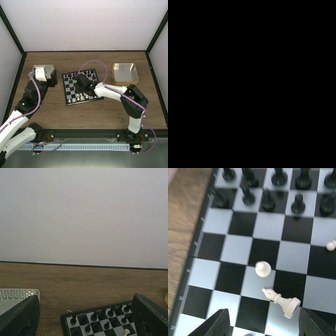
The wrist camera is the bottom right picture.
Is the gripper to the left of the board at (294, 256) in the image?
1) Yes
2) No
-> 1)
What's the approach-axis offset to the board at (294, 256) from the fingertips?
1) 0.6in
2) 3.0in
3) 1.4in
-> 2)
